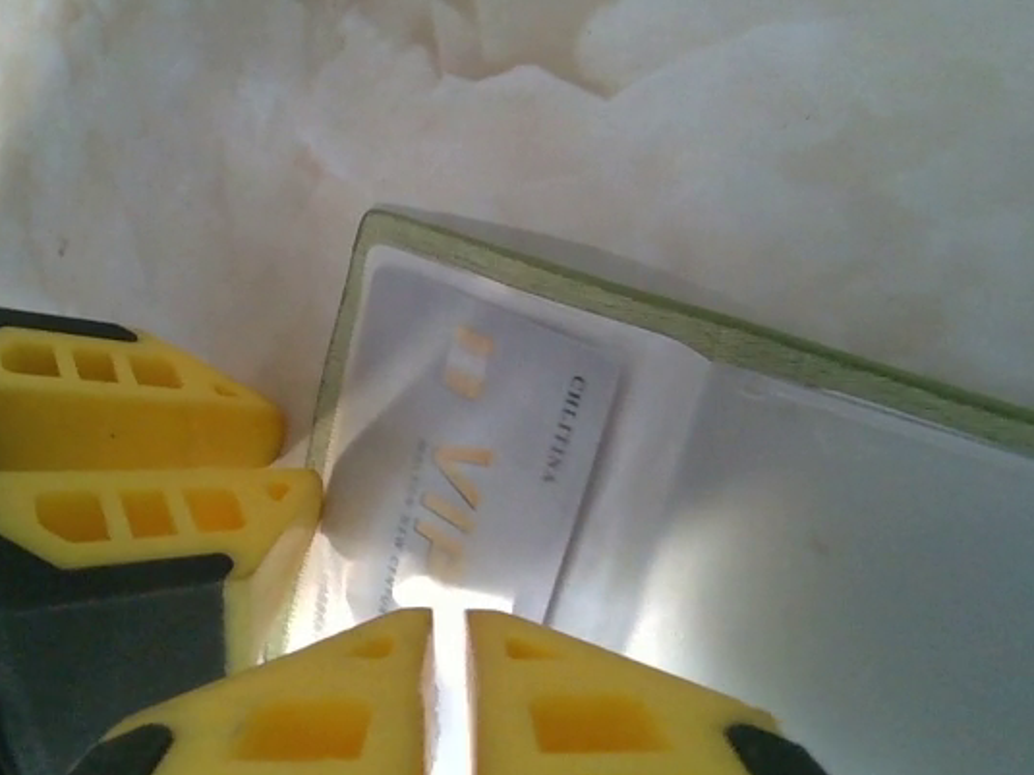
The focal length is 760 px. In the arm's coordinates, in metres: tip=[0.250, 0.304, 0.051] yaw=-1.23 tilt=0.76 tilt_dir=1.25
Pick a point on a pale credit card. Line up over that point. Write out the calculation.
Pale credit card: at (497, 459)
Where the gripper would land: (585, 575)
Offset right in the picture ~ -0.017 m
Offset up in the picture ~ 0.018 m
Picture right, in the arm's axes = (cos(yaw), sin(yaw)) = (cos(-1.23), sin(-1.23)) = (0.334, -0.942)
Picture up, in the arm's axes = (-sin(yaw), cos(yaw)) = (0.942, 0.334)
Move = offset right * picture right + offset up * picture up = -0.017 * (0.334, -0.942) + 0.018 * (0.942, 0.334) = (0.011, 0.022) m
Target = tip + move = (0.250, 0.304) + (0.011, 0.022) = (0.261, 0.326) m
Length of the move = sqrt(0.011**2 + 0.022**2) = 0.025 m
Lined up before the move (within 0.02 m)? 0.025 >= 0.02, so no
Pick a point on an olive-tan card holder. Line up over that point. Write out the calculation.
Olive-tan card holder: at (602, 300)
Where the gripper would land: (585, 575)
Offset right in the picture ~ 0.001 m
Offset up in the picture ~ 0.045 m
Picture right, in the arm's axes = (cos(yaw), sin(yaw)) = (cos(-1.23), sin(-1.23)) = (0.334, -0.942)
Picture up, in the arm's axes = (-sin(yaw), cos(yaw)) = (0.942, 0.334)
Move = offset right * picture right + offset up * picture up = 0.001 * (0.334, -0.942) + 0.045 * (0.942, 0.334) = (0.043, 0.014) m
Target = tip + move = (0.250, 0.304) + (0.043, 0.014) = (0.293, 0.318) m
Length of the move = sqrt(0.043**2 + 0.014**2) = 0.045 m
Lined up before the move (within 0.02 m)? 0.045 >= 0.02, so no
